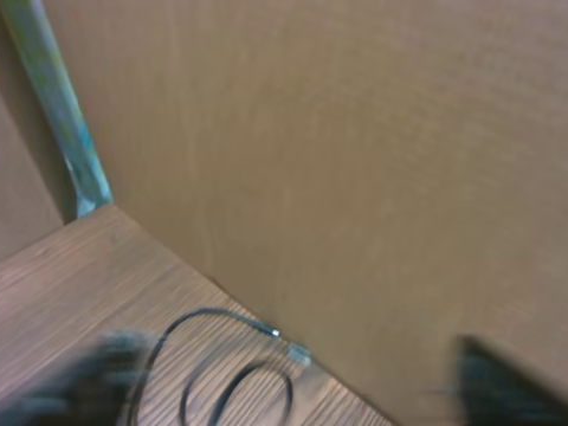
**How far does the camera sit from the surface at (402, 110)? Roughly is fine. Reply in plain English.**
20 cm or so.

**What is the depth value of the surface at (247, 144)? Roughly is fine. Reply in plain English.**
About 29 cm from the camera.

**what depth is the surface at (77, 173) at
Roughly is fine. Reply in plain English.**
Roughly 53 cm.

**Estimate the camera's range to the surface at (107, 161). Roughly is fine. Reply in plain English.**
Looks like 51 cm.

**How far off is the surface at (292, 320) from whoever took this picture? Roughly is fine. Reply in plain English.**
Estimated at 41 cm.

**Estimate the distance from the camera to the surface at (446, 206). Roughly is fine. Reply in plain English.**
21 cm, roughly.

